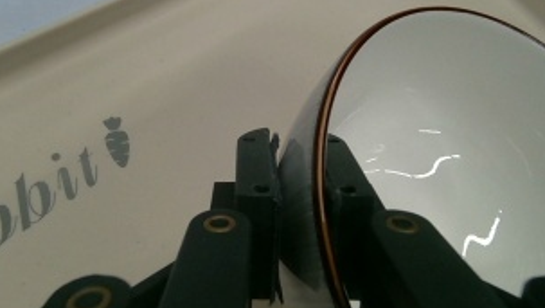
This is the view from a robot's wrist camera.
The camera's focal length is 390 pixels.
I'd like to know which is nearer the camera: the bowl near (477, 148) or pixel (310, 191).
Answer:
Out of the bowl near (477, 148) and pixel (310, 191), closest to the camera is pixel (310, 191).
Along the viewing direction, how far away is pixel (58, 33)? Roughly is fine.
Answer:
The photo places pixel (58, 33) at a depth of 6 inches.
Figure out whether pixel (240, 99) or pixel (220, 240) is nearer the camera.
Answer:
When pixel (220, 240) and pixel (240, 99) are compared by distance to the camera, the closer is pixel (220, 240).
